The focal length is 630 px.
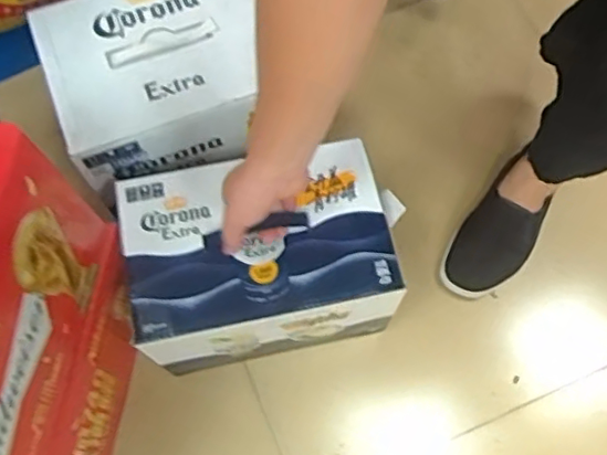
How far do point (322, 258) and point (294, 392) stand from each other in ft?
0.804

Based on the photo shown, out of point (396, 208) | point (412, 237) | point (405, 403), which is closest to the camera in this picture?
point (396, 208)

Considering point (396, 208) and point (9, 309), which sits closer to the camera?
point (9, 309)

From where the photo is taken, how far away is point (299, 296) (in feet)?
2.064

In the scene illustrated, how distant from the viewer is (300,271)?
2.099 feet

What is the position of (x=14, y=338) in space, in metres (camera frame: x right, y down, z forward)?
(-0.217, 0.084, 0.476)

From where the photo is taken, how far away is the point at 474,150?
0.927 m

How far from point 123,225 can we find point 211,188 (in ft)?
0.324

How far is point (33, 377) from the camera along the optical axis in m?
0.515

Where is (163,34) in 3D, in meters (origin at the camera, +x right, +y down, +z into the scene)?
(-0.156, -0.214, 0.702)

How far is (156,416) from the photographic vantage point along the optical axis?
79.5 centimetres

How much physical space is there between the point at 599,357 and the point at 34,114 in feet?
3.004

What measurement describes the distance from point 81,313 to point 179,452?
0.283 metres

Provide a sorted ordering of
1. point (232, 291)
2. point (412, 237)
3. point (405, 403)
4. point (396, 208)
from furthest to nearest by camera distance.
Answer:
1. point (412, 237)
2. point (405, 403)
3. point (396, 208)
4. point (232, 291)

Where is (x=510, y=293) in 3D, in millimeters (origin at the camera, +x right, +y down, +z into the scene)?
(279, 89, 854)

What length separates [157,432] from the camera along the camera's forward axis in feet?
2.594

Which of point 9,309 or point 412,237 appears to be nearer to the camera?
point 9,309

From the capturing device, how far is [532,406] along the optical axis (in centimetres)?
80.0

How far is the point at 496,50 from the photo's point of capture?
98.4cm

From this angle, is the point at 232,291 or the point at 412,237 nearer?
the point at 232,291

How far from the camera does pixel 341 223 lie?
25.97 inches

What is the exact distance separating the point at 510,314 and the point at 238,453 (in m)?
0.397

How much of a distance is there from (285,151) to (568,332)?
0.543 meters
